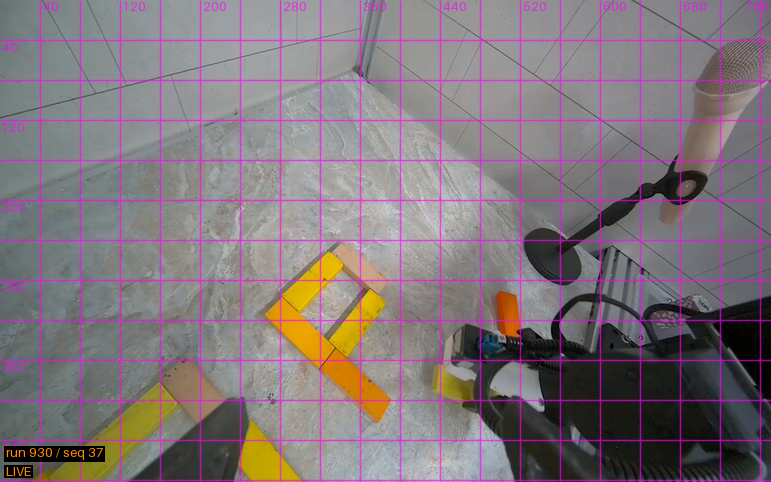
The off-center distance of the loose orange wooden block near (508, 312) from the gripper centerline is 211mm to the right.
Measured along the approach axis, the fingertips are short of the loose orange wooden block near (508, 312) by 274mm.
